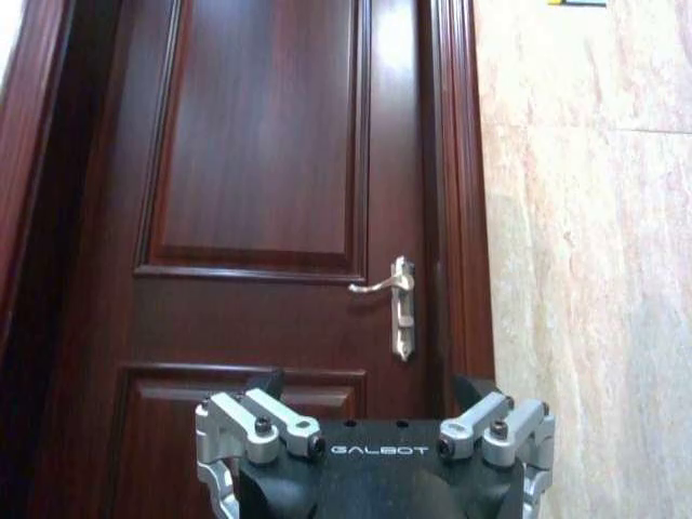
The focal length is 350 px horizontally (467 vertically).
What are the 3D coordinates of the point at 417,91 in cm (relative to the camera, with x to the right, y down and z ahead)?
(14.6, -28.0, 76.0)

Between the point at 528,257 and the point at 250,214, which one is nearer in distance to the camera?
the point at 528,257

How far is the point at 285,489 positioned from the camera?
119 mm

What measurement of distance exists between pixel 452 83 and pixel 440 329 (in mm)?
338

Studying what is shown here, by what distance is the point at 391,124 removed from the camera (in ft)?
2.44

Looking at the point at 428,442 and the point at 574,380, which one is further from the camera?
the point at 574,380

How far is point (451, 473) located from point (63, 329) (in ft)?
2.50

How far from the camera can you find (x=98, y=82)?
72.6 cm

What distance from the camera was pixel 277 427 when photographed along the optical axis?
137 millimetres

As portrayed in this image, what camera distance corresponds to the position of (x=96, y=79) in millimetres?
724

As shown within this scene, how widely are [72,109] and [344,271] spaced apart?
567 millimetres

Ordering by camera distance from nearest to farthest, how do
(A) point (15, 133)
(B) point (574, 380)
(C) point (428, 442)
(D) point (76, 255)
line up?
(C) point (428, 442)
(B) point (574, 380)
(A) point (15, 133)
(D) point (76, 255)

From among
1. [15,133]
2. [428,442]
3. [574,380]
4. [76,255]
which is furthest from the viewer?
[76,255]

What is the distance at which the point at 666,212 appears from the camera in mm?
612

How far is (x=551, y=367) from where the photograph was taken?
55.4 centimetres

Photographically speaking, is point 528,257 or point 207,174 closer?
point 528,257

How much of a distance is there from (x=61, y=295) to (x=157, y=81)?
37.5 centimetres

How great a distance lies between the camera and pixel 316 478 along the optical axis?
0.388 feet

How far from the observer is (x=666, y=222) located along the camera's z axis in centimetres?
60.8

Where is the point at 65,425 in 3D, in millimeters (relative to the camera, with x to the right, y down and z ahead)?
(-498, 213, 608)

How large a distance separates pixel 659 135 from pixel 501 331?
424 mm

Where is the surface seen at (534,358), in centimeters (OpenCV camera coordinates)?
(29.3, 11.4, 55.6)

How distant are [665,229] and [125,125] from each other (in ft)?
3.41
